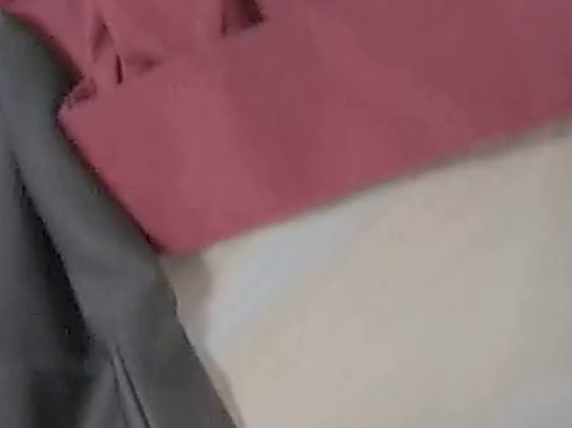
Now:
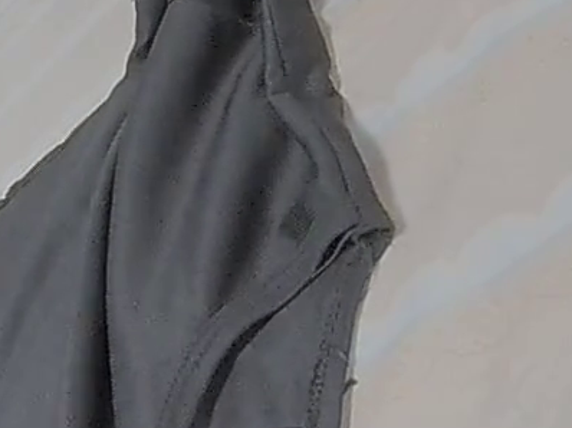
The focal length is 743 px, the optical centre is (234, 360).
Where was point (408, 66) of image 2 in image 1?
out of view
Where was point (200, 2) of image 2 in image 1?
[6, 358]
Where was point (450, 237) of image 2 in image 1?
out of view
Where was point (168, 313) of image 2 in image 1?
out of view
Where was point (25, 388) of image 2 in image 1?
out of view
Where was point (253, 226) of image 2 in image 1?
out of view
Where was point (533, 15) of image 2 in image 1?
out of view
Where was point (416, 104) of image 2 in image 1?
out of view
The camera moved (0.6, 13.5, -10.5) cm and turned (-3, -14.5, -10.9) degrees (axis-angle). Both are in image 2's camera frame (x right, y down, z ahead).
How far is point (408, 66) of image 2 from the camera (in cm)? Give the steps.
In image 1: out of view, so can't triangulate
Depth ≈ 25.2 cm
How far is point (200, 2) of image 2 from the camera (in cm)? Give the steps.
In image 1: (6, 358)
Lens distortion: too large to triangulate
Depth ≈ 29.7 cm
